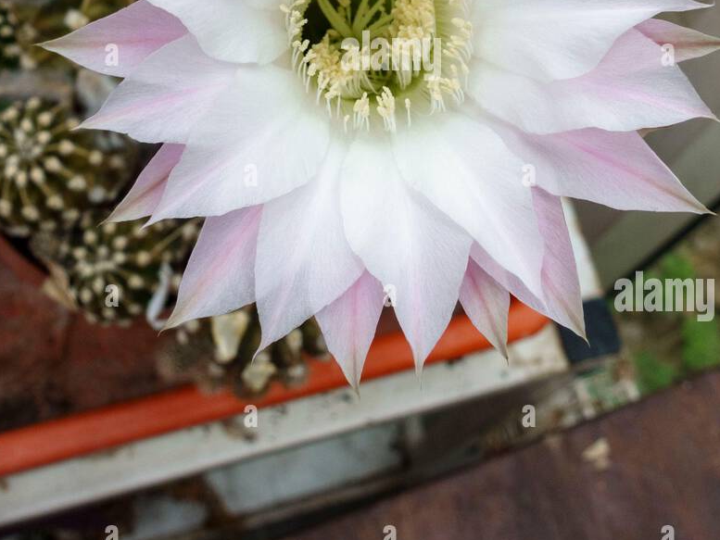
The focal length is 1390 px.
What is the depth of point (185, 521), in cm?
40.1
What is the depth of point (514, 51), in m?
0.235
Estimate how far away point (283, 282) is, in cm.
21.8
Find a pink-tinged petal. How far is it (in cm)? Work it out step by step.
Pixel: (593, 93)
Edges: (472, 95), (693, 88)
Size in pixels = √((693 - 472)² + (95 - 88)²) = 221 px
Real size ≈ 3.5 cm
Depth = focal length · real size / size in pixels = 1390 · 3.5 / 221 = 22.0 cm
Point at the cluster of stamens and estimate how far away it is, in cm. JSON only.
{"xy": [378, 29], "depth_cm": 27.0}
